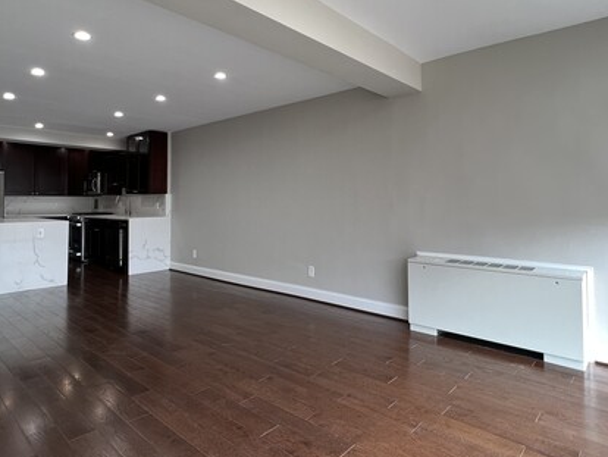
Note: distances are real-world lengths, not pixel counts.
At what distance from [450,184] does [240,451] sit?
8.54ft

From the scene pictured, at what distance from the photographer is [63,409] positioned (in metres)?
2.26

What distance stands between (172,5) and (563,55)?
2726mm

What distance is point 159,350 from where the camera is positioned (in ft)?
10.2

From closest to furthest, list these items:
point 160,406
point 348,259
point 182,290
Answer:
point 160,406
point 348,259
point 182,290

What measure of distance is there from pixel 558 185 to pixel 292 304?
9.22 ft

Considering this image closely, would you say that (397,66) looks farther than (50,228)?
No

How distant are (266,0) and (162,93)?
261cm

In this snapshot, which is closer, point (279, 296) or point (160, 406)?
point (160, 406)

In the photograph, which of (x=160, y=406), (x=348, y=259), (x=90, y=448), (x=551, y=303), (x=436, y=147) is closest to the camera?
(x=90, y=448)

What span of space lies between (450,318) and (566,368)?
2.70ft

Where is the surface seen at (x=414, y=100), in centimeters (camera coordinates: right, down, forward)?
(105, -122, 356)

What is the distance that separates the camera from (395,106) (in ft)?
12.1

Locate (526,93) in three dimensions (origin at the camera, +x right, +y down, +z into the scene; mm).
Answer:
(1744, -1068, 2921)

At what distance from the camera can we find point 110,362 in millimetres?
2892

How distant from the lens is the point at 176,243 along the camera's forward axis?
660 cm

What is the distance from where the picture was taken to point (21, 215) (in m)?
7.52

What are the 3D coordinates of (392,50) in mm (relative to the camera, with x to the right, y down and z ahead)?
(740, -1484, 3082)

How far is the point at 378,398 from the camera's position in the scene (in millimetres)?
2368

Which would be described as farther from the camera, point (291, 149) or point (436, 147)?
point (291, 149)

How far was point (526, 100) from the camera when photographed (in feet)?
9.61

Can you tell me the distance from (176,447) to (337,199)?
2.88 m

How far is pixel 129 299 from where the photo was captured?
4.73 m
